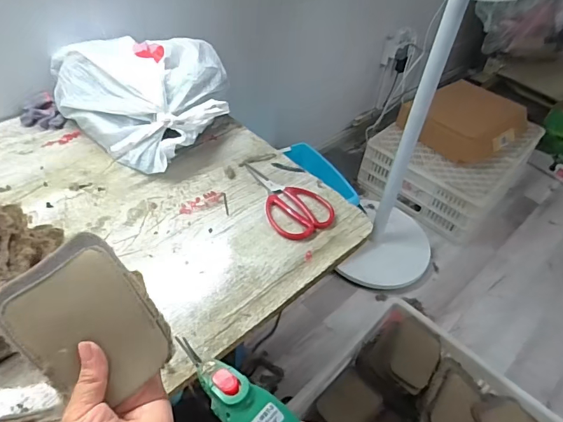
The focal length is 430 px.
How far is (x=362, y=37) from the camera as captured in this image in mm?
1630

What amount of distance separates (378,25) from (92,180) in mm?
1293

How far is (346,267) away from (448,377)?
0.527 meters

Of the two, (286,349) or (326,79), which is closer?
(286,349)

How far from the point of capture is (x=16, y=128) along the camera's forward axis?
0.771 metres

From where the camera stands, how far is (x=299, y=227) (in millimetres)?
641

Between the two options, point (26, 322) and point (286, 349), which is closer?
point (26, 322)

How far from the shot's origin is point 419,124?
1.025 meters

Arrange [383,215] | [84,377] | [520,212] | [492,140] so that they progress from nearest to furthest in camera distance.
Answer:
[84,377]
[383,215]
[492,140]
[520,212]

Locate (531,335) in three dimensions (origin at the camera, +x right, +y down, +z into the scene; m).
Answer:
(0.718, 0.359, 1.231)

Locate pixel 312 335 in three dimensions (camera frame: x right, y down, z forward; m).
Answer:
(0.082, 0.327, 1.133)

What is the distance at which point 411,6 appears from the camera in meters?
1.497

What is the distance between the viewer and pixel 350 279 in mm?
1260

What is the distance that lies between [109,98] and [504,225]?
4.817 feet

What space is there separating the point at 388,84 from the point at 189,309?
1.454 meters

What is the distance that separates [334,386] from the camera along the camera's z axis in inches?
34.92

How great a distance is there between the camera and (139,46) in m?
0.758

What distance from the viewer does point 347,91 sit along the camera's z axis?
1.741m

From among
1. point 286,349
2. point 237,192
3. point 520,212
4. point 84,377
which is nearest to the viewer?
point 84,377

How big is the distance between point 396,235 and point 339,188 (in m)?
0.239

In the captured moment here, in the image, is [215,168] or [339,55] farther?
[339,55]

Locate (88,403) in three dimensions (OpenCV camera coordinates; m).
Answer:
(-0.135, 0.135, 0.305)

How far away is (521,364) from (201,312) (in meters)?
0.979
